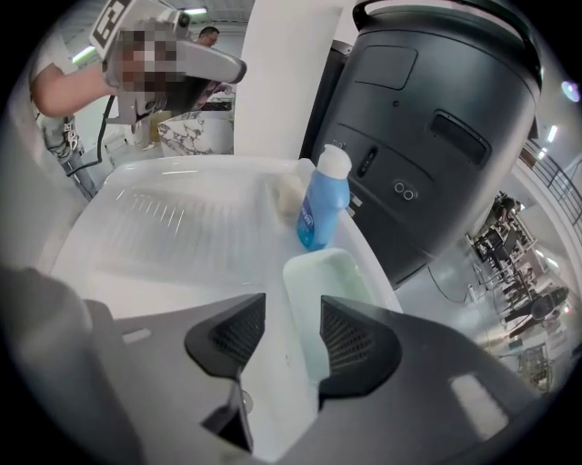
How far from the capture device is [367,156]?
300mm

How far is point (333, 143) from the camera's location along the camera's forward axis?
0.384 metres

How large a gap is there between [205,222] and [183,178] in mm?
123

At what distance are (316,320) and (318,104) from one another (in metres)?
0.593

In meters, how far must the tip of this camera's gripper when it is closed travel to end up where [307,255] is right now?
0.051

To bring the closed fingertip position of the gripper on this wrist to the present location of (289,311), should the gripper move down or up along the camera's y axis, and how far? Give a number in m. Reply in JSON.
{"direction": "down", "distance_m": 0.028}

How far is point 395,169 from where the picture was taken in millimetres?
253

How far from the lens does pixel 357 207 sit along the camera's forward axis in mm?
367

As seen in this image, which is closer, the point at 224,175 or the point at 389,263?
the point at 224,175

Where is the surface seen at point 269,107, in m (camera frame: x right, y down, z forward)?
(-0.072, -0.371, 0.333)

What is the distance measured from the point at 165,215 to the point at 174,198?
0.123 ft

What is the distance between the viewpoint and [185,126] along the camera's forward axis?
17.28 inches

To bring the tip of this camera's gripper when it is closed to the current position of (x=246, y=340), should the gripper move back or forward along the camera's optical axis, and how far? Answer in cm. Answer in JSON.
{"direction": "back", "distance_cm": 2.7}

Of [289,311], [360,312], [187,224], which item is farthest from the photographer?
[187,224]

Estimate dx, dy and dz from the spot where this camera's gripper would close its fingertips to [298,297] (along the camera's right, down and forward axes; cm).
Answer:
(1.3, 1.8, 2.7)

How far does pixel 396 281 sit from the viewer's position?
349mm

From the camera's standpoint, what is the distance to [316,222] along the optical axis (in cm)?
14.4

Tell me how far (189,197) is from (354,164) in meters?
0.393

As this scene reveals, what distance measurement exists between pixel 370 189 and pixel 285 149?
32.3 cm

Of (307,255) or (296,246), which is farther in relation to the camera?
(296,246)

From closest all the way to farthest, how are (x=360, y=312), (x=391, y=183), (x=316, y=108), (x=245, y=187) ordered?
(x=360, y=312)
(x=245, y=187)
(x=391, y=183)
(x=316, y=108)

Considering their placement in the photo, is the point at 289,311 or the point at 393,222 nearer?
the point at 289,311

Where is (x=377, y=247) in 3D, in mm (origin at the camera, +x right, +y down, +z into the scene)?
(232, 50, 340)

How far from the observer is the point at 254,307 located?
0.296 feet

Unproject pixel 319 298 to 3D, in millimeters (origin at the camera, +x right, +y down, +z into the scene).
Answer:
(28, 73, 135)

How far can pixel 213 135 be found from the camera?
529 mm

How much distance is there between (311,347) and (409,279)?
0.408 metres
